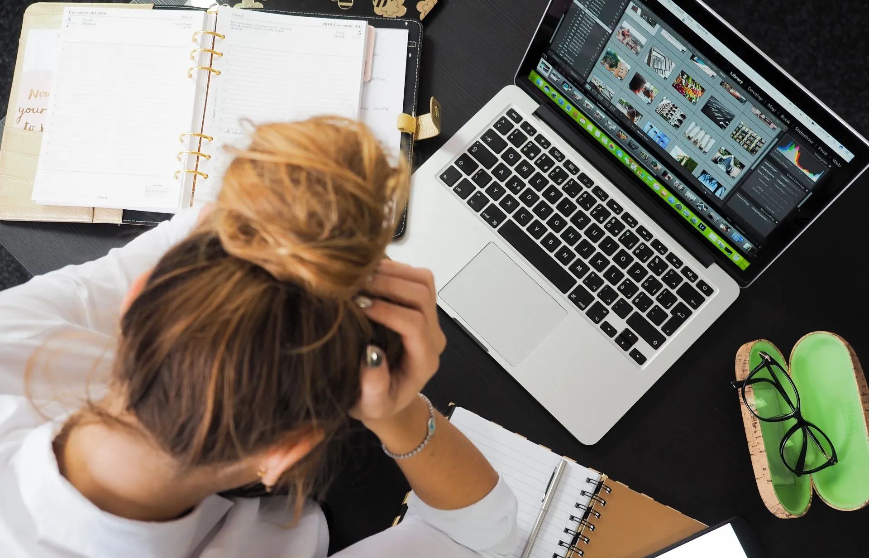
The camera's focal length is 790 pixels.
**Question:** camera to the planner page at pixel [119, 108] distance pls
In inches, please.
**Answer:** 30.9 inches

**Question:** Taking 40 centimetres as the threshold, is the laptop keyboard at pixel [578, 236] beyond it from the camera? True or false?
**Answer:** True

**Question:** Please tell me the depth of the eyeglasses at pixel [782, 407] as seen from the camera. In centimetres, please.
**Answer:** 77.5 centimetres

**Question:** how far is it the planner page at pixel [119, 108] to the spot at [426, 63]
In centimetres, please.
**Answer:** 31.6 centimetres

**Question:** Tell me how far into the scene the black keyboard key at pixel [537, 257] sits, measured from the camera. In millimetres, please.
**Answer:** 791 millimetres

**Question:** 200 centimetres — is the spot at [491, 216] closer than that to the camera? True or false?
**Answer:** True

